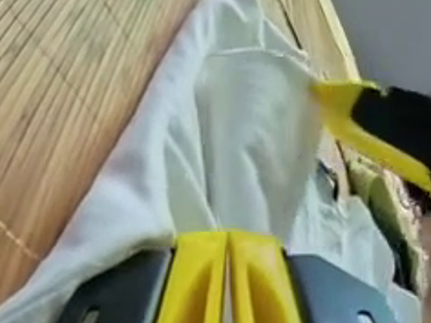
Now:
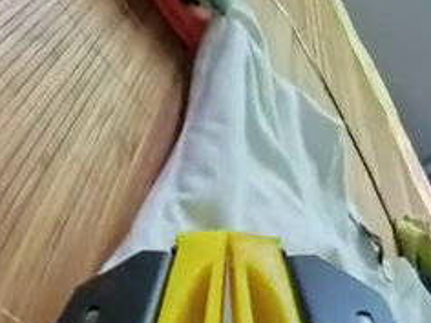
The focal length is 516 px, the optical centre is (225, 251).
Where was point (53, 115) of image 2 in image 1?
[23, 7]
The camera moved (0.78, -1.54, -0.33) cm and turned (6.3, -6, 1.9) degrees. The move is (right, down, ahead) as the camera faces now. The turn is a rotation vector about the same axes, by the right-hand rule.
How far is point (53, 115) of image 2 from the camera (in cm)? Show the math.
Match in image 1: (23, 7)
Lens distortion: too large to triangulate
Estimated depth ≈ 18.6 cm
